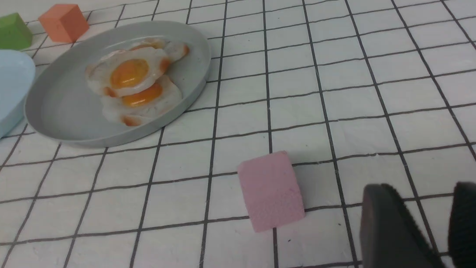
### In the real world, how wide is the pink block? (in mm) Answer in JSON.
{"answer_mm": 34}

